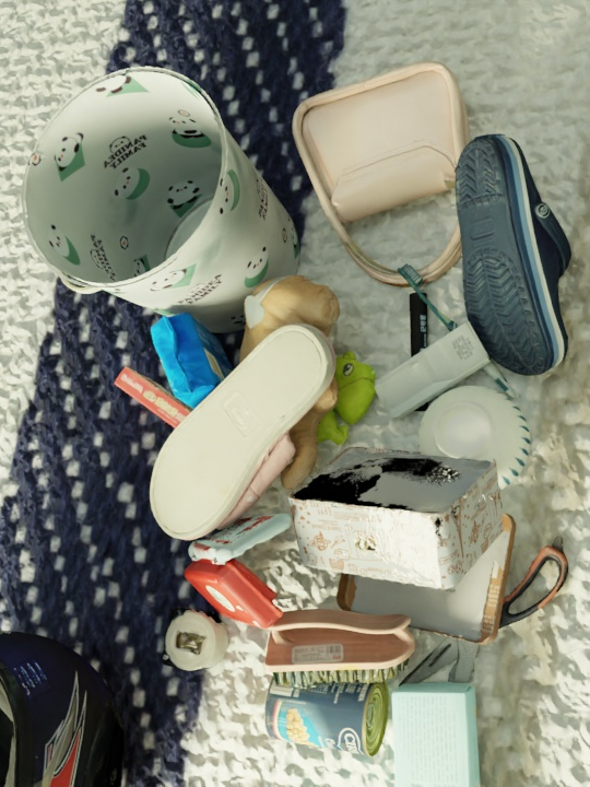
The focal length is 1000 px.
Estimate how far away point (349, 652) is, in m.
0.95
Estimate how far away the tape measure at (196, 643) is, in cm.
109.7
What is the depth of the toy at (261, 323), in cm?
107.5
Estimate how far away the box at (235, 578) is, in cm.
102.1
